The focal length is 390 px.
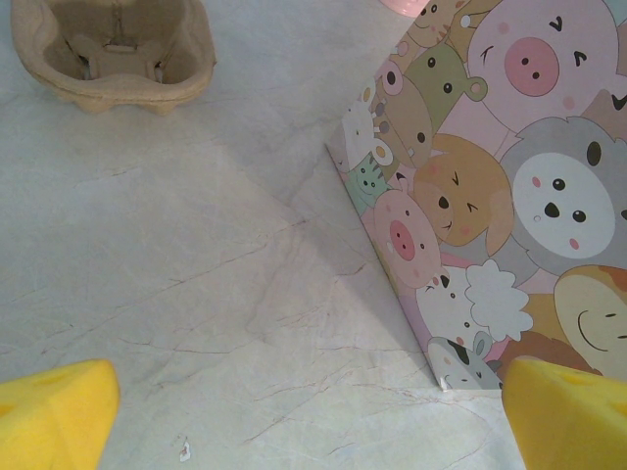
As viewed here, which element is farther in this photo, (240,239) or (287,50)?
(287,50)

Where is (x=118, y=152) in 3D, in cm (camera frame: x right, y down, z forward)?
(-12.2, -5.4, 24.6)

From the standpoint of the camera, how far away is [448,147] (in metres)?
0.203

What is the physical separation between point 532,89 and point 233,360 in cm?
20.5

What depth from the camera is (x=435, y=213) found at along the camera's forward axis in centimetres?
22.4

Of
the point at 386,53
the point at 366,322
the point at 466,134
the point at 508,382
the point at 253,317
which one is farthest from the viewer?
the point at 386,53

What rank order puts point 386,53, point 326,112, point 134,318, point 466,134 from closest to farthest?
1. point 466,134
2. point 134,318
3. point 326,112
4. point 386,53

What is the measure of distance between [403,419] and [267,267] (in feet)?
0.444

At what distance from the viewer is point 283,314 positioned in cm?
24.9

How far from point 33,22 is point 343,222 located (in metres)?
0.222

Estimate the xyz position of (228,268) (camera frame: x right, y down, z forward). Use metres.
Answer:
(-0.051, 0.021, 0.246)

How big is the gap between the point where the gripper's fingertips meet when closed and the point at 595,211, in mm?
137

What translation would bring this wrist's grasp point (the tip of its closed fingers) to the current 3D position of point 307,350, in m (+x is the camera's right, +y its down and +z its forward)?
(-0.001, 0.038, 0.154)

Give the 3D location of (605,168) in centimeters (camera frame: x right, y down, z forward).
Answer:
(11.4, -2.6, 14.5)

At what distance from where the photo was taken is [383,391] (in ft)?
0.840

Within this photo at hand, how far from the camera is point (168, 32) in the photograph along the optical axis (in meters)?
0.260

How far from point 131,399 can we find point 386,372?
0.159 metres

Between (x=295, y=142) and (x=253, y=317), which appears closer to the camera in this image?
(x=253, y=317)

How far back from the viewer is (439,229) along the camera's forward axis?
22.5 centimetres

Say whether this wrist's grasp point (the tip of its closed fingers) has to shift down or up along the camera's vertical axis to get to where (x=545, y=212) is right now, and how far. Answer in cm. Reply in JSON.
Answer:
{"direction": "up", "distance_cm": 4.6}

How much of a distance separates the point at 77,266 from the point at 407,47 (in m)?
0.221

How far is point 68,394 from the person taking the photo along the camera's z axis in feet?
0.249

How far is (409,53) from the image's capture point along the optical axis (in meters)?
0.211

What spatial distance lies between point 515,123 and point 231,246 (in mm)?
174

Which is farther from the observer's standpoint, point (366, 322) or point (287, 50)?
point (287, 50)

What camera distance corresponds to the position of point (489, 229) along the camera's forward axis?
0.640 ft

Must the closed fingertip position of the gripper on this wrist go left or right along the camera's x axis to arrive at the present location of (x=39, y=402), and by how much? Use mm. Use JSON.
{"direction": "left", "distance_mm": 50}
